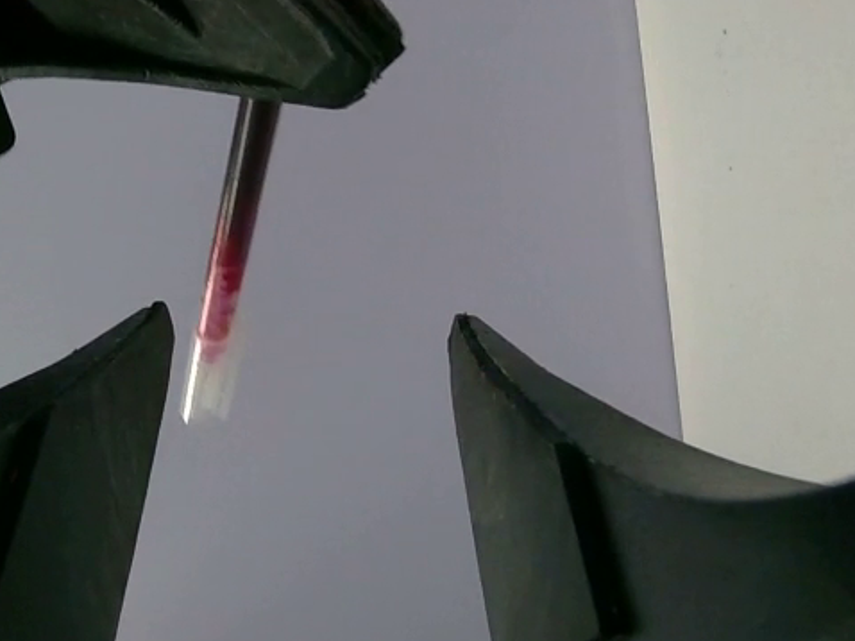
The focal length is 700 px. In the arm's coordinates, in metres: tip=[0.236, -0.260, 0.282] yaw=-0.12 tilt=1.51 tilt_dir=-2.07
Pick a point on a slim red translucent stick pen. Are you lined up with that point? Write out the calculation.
Slim red translucent stick pen: pixel (256, 153)
Where the gripper would land if lowered vertically: right of the picture
Error right in the picture ≈ -0.031 m
Error up in the picture ≈ -0.024 m
Picture right, in the arm's axes = (cos(yaw), sin(yaw)) = (cos(-0.12), sin(-0.12)) = (0.993, -0.120)
Picture up, in the arm's axes = (-sin(yaw), cos(yaw)) = (0.120, 0.993)
Move = error right · picture right + error up · picture up = -0.031 · (0.993, -0.120) + (-0.024) · (0.120, 0.993) = (-0.034, -0.020) m
Target = tip + move = (0.236, -0.260) + (-0.034, -0.020) = (0.202, -0.280) m
Length of the move = √((-0.034)² + (-0.020)²) = 0.039 m
Lined up (within 0.02 m)? 0.039 ≥ 0.02, so no
